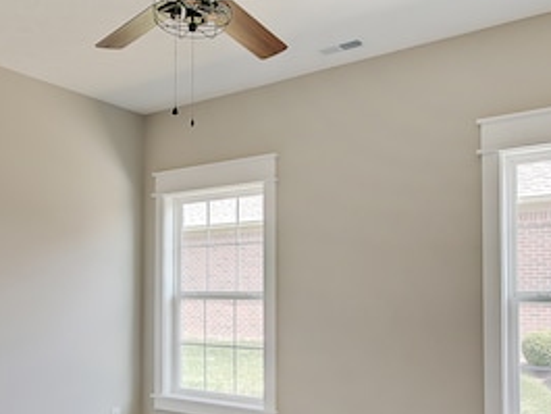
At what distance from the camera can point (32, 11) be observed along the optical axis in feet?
9.49

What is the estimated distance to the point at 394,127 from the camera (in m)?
3.40

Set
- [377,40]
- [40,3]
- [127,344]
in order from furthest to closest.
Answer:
1. [127,344]
2. [377,40]
3. [40,3]

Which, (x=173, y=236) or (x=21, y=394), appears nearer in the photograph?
(x=21, y=394)

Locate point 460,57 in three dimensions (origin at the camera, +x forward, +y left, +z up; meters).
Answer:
(3.26, -0.99, 0.79)

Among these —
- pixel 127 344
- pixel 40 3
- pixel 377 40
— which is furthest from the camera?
pixel 127 344

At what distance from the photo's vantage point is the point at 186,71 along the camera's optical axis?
370 centimetres

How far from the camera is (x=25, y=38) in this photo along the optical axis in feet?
10.5

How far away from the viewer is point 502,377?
9.37ft

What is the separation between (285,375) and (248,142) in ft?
5.24

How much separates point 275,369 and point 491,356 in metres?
1.35

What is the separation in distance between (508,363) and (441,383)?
14.0 inches

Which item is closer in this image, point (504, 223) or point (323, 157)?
point (504, 223)

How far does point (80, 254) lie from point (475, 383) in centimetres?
268

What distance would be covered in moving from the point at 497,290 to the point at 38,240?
110 inches

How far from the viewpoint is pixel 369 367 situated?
326 centimetres

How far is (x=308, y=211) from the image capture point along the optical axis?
3.64m

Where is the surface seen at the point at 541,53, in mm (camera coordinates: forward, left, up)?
(3031, -1322, 745)

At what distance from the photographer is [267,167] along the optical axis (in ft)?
12.6

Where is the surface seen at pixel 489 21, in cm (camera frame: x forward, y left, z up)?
(313, -109, 93)

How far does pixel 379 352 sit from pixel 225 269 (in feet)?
4.38

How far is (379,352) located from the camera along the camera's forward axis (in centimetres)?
324
